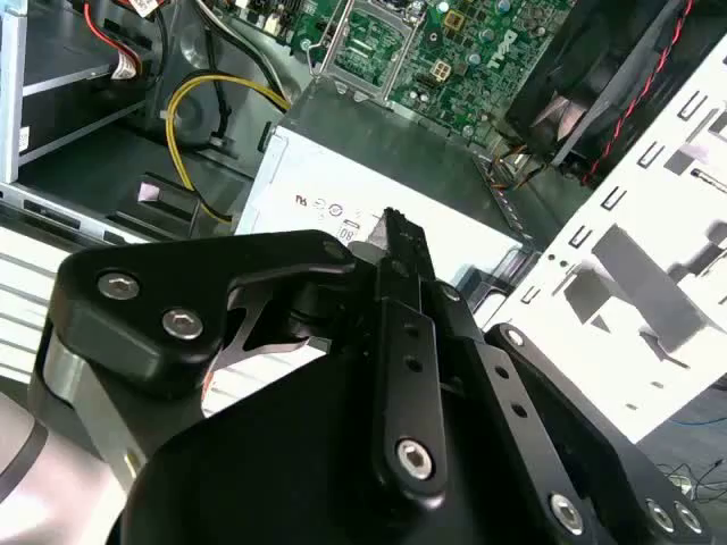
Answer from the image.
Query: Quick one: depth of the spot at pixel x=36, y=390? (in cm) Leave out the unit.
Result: 8.5
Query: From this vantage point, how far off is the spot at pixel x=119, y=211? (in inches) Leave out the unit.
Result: 8.9
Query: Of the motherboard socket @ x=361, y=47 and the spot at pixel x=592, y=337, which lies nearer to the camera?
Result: motherboard socket @ x=361, y=47
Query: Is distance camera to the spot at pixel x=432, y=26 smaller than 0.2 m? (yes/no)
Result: no
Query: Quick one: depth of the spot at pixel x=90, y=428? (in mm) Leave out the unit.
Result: 77
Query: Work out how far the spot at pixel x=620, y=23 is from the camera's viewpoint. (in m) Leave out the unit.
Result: 0.205
